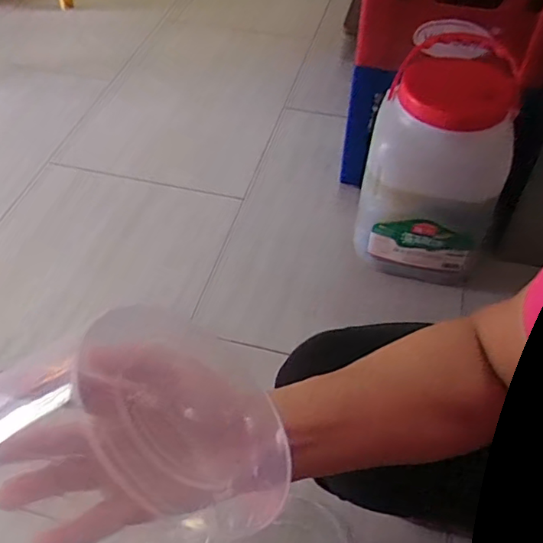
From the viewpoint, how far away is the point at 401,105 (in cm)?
77.2

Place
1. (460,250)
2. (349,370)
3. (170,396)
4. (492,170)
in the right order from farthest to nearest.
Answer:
(460,250) > (492,170) > (349,370) > (170,396)

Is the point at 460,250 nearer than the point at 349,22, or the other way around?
the point at 460,250

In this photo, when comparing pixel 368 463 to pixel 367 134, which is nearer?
pixel 368 463

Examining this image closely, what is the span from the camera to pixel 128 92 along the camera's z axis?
50.98 inches

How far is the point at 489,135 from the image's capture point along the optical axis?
0.747m

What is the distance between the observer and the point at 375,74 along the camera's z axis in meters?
0.893

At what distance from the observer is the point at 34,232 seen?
99.3 centimetres

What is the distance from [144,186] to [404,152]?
1.651 feet

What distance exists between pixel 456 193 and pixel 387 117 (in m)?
0.143

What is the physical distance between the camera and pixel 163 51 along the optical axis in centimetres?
126.8

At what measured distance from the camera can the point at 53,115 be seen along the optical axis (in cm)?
124.6

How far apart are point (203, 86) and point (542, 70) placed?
0.744m

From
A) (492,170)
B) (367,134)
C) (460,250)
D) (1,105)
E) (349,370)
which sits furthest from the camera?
(1,105)

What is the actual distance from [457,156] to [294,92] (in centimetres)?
52.7

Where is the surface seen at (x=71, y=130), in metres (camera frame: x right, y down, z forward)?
(-0.436, -0.308, 1.253)

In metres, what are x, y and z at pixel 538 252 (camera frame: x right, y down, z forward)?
(0.465, -0.033, 1.002)

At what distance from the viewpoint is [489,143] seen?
752 mm

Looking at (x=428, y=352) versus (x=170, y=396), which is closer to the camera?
(x=170, y=396)

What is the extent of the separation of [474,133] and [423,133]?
0.065 m

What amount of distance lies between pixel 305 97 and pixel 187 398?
99.1cm

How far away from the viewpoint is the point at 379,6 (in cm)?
84.3

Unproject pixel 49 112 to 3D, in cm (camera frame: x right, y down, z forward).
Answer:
(-48.1, -34.6, 124.4)
